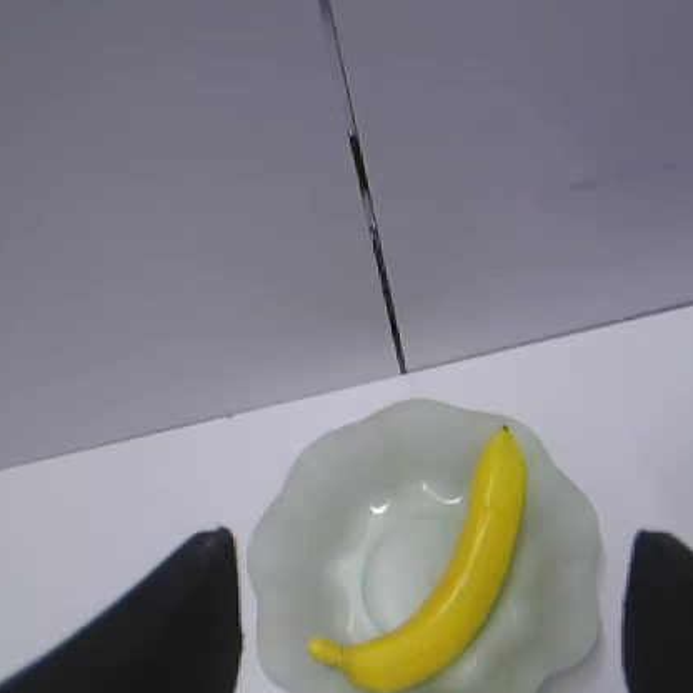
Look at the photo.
After flipping this image so top swaps with bottom, is the banana on the right or left?
(A) right
(B) left

A

Does a rightward nudge carry the banana toward the centre or away from the centre of the image?
(A) away from the centre
(B) toward the centre

A

